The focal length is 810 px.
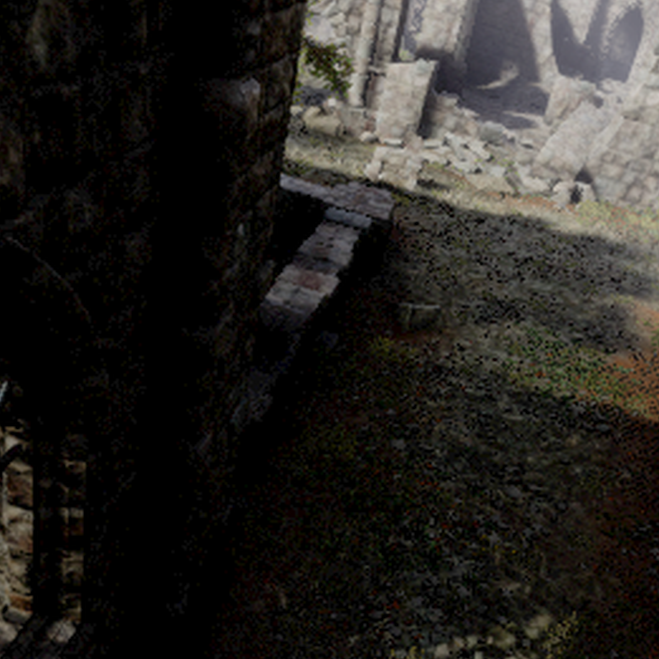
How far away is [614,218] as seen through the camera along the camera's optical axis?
893 inches

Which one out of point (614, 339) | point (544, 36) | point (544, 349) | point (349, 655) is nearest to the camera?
point (349, 655)

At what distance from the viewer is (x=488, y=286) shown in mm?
16531

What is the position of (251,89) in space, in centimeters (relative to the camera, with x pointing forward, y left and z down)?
(485, 42, -140)

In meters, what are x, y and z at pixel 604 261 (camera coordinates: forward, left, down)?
(19.31, -6.92, -1.71)

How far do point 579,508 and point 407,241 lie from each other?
8.98 metres

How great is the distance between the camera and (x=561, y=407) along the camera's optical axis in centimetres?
1264

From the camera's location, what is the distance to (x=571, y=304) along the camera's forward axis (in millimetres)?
16470

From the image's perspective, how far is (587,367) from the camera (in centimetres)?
1395

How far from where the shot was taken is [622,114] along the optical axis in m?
22.9

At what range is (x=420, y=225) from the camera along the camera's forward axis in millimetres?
19073

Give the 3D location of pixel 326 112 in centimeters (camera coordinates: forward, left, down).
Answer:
(2496, -12, -663)

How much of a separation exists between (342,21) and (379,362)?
14.8 metres

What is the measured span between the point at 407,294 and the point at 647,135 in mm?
11988

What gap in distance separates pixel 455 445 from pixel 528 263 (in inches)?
319

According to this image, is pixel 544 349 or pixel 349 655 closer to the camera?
pixel 349 655

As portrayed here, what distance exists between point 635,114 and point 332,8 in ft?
30.9

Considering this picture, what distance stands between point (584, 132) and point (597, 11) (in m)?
18.1

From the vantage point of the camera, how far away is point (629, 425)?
1247cm

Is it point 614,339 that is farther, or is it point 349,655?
point 614,339

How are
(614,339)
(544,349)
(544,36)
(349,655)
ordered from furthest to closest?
(544,36) > (614,339) > (544,349) > (349,655)

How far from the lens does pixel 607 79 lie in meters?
40.9
